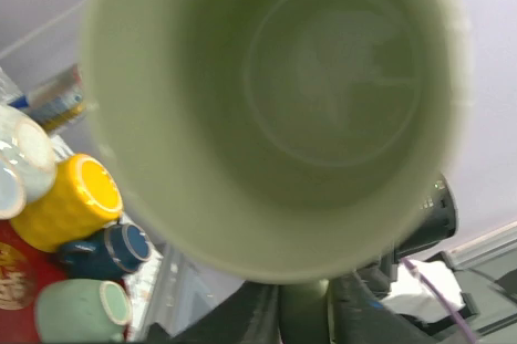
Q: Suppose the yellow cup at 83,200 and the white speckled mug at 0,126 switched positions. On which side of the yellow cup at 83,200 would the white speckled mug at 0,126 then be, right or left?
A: Right
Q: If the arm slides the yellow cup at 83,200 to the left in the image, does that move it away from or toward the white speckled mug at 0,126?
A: Toward
